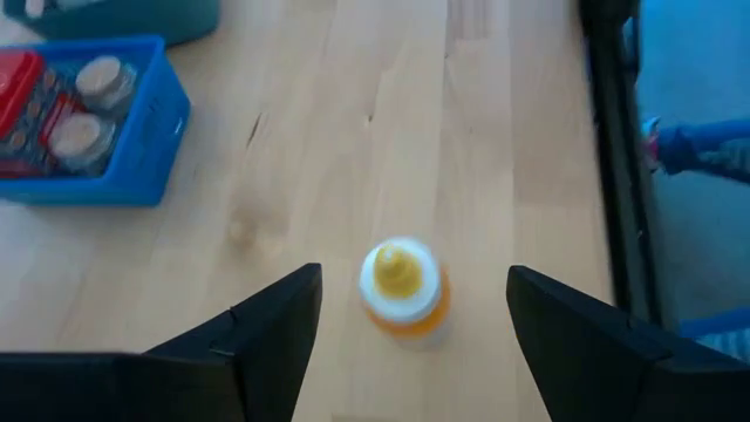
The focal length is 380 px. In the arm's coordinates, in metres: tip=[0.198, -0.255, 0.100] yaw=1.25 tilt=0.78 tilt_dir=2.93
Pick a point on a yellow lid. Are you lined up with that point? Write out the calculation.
Yellow lid: pixel (396, 265)
Going straight down, the gripper lands at: (414, 290)
Offset right in the picture ≈ -0.006 m
Offset up in the picture ≈ 0.008 m
Picture right, in the arm's axes = (cos(yaw), sin(yaw)) = (cos(1.25), sin(1.25)) = (0.315, 0.949)
Picture up, in the arm's axes = (-sin(yaw), cos(yaw)) = (-0.949, 0.315)
Move = offset right × picture right + offset up × picture up = -0.006 × (0.315, 0.949) + 0.008 × (-0.949, 0.315) = (-0.009, -0.003) m
Target = tip + move = (0.198, -0.255) + (-0.009, -0.003) = (0.189, -0.258) m
Distance to move = √((-0.009)² + (-0.003)²) = 0.009 m
Lined up (within 0.02 m)? 0.009 < 0.02, so yes
